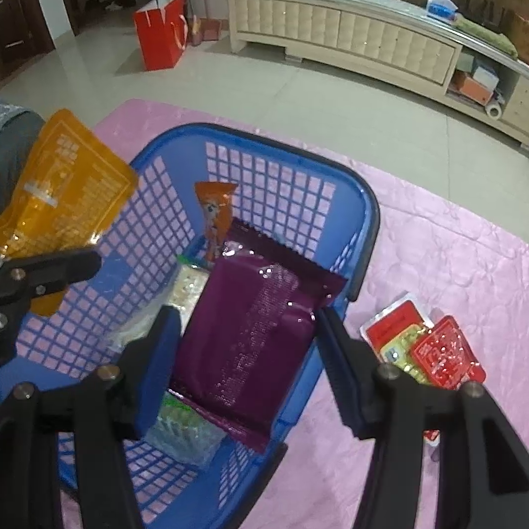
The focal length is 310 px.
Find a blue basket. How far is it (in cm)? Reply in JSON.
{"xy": [300, 197], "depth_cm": 23.0}
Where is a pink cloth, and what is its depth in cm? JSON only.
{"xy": [497, 296], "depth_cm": 25.8}
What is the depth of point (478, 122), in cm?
109.7
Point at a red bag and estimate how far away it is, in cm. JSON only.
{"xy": [161, 26], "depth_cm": 115.2}
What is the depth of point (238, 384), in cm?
10.9
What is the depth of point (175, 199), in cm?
26.5
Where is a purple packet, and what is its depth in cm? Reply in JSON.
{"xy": [247, 337], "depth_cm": 11.4}
